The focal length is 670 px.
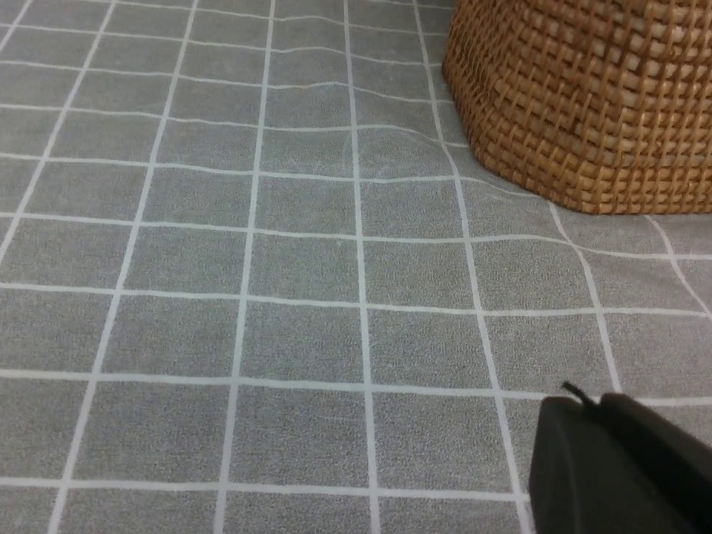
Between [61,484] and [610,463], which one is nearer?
[610,463]

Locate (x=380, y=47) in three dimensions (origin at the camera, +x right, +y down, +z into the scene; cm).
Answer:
(1.5, -13.6, 41.9)

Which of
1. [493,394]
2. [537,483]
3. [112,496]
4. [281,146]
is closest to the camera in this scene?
[537,483]

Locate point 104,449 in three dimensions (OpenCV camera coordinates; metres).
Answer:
(-0.079, 0.058, 0.208)

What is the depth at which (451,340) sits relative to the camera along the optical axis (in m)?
0.259

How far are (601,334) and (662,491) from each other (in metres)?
0.193

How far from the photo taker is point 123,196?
0.961ft

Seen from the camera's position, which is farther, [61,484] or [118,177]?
[118,177]

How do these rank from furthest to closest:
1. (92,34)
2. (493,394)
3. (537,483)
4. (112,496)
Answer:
(92,34) → (493,394) → (112,496) → (537,483)

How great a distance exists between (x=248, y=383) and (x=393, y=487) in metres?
0.061

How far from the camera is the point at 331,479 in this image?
0.212 meters

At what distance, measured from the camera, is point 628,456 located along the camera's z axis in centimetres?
9.3

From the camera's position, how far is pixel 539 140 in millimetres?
319

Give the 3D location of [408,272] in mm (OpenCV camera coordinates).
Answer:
(22, 2, 282)

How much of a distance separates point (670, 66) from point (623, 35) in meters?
0.023

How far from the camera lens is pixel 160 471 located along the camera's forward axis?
206mm

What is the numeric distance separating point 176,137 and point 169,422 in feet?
0.528

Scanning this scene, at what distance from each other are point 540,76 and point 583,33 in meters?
0.027

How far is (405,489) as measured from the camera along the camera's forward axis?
21.3 centimetres

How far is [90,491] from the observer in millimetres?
198

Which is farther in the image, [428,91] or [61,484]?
[428,91]

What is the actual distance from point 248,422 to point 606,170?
19.8 centimetres

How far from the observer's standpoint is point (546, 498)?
0.352ft
